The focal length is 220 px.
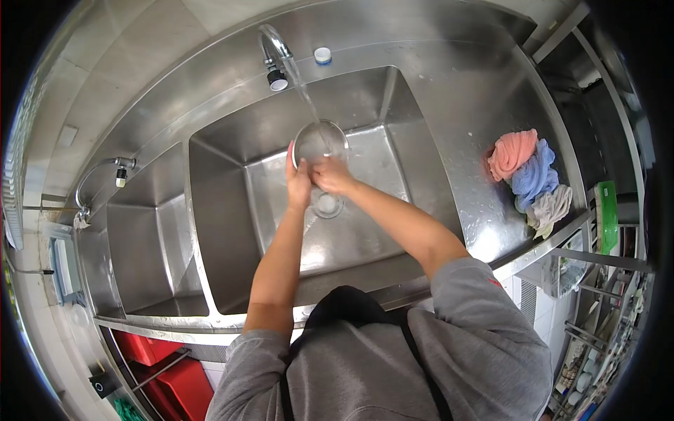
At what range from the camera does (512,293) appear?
1.202 metres

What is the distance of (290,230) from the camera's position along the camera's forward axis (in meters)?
0.387

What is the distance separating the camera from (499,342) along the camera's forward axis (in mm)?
120

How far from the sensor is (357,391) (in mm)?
143

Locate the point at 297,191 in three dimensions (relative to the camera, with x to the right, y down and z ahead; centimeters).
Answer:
(-6.8, -5.0, 42.1)

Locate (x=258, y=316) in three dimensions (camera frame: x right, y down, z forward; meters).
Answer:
(-0.112, 0.152, 0.290)

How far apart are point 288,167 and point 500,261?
0.529 m

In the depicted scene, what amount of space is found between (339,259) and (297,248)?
437mm

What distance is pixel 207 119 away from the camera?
48.8cm

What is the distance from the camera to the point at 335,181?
16.83 inches

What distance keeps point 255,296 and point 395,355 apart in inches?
9.27

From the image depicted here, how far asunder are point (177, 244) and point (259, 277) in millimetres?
843

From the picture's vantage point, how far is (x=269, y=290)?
0.321 metres

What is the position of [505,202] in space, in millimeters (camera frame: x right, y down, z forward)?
(416, -32, 395)

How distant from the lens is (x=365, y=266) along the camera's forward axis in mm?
812

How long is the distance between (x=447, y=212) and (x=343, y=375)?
16.91 inches

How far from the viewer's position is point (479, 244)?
398 millimetres

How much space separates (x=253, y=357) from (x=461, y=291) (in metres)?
0.248
